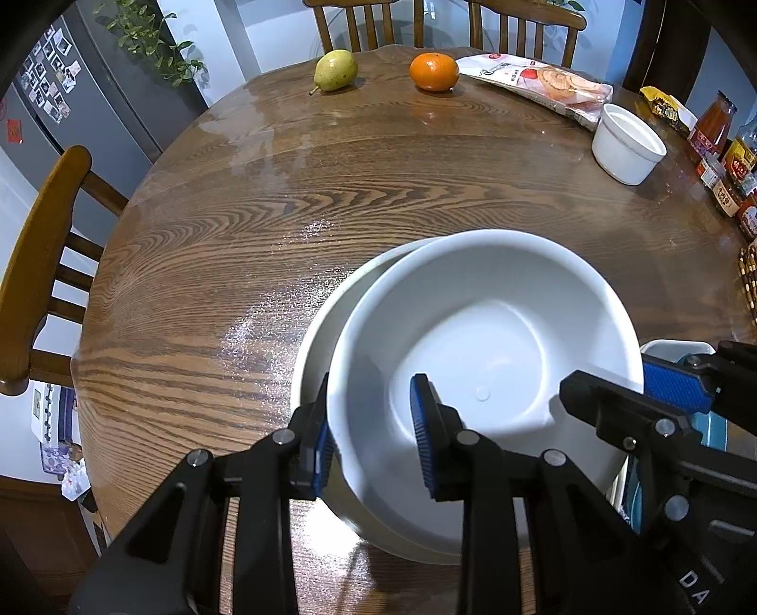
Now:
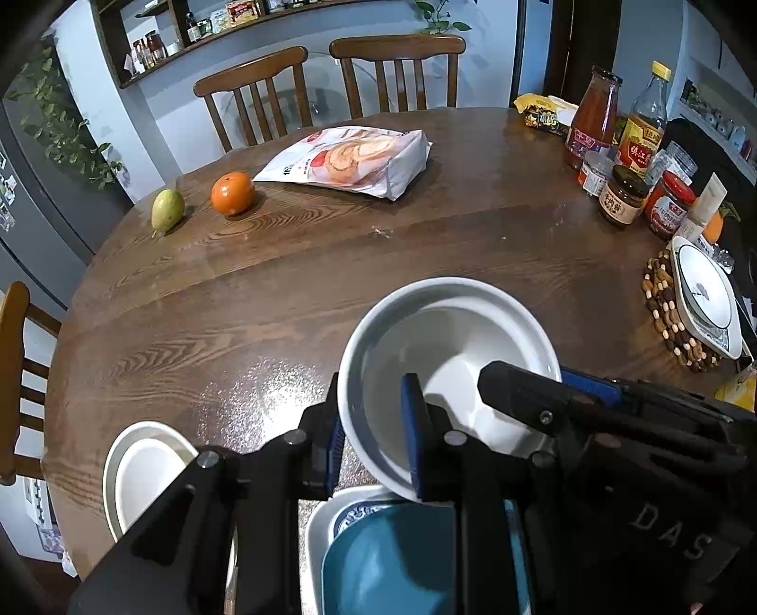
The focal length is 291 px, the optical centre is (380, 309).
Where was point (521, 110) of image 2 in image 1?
[650, 98]
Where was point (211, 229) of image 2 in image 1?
[404, 97]
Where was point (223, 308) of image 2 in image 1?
[461, 162]
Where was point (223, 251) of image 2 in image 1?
[435, 116]
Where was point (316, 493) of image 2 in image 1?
on the gripper
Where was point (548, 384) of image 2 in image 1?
on the gripper
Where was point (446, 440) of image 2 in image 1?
on the gripper
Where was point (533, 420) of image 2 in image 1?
on the gripper
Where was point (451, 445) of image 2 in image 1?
on the gripper
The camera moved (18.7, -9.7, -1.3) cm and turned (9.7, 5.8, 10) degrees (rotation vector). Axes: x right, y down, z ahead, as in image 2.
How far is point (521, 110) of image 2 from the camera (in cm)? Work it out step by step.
Same point in image 1: (650, 98)
Lens distortion: too large to triangulate
Depth ≈ 42.0 cm
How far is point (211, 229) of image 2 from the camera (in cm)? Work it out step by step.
Same point in image 1: (404, 97)
Lens distortion: too large to triangulate
Depth ≈ 33.5 cm
